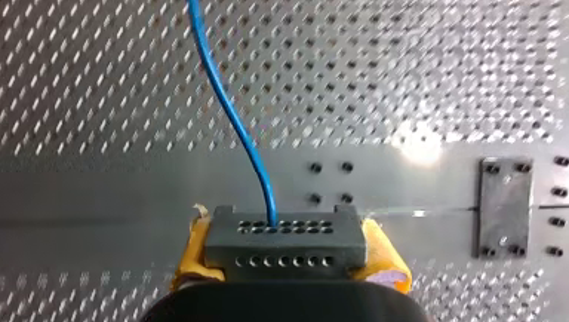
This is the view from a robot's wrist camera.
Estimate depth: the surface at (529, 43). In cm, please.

42.7cm

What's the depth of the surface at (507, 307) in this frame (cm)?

45.6cm

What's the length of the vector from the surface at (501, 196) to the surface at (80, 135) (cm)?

40.4cm

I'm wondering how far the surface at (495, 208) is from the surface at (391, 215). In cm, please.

10.0cm

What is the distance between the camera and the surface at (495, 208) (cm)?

43.8cm

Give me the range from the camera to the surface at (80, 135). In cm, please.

41.3cm

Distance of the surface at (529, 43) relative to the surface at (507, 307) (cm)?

26.1cm

